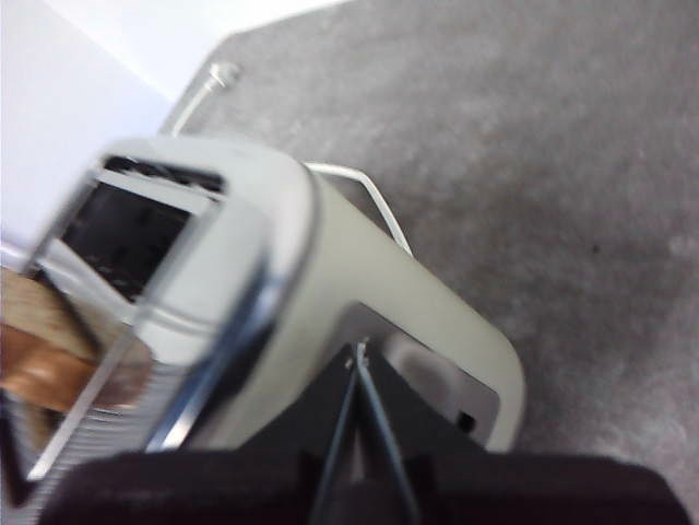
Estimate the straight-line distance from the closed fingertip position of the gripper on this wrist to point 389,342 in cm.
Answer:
3.5

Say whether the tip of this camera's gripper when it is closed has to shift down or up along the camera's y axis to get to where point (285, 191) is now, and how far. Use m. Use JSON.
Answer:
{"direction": "up", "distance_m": 0.050}

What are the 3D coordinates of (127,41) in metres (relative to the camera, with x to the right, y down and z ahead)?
(-0.537, -0.511, 1.151)

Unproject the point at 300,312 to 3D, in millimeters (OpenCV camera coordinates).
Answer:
(-16, 14, 135)

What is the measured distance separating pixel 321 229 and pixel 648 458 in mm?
176

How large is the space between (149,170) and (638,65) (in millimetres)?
293

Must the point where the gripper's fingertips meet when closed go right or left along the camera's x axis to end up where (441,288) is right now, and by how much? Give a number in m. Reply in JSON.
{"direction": "right", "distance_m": 0.033}

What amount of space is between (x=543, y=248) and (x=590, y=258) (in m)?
0.028

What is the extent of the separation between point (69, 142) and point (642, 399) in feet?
4.425

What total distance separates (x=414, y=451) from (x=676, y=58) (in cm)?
31.8

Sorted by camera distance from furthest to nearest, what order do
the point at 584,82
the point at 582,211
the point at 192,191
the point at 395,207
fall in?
the point at 395,207
the point at 584,82
the point at 582,211
the point at 192,191

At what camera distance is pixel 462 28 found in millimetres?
446

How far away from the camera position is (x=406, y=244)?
1.177 feet

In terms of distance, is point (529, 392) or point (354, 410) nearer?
point (354, 410)

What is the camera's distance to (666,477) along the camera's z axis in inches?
7.98

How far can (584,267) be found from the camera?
0.876 ft

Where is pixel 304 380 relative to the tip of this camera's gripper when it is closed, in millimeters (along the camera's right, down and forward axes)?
(-16, 4, 15)

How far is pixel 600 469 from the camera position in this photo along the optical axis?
0.185 ft

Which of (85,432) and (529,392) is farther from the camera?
(529,392)

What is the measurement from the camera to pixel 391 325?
0.158 metres

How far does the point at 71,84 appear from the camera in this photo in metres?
1.196

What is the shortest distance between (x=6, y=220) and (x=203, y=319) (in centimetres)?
131.5

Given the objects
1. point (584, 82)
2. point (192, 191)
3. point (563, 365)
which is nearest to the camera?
point (192, 191)

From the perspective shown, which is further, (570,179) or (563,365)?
(570,179)

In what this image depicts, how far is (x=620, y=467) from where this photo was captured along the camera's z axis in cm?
5.7

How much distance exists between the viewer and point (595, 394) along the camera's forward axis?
23.4cm

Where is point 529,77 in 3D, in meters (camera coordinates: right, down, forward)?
(0.125, -0.135, 0.363)
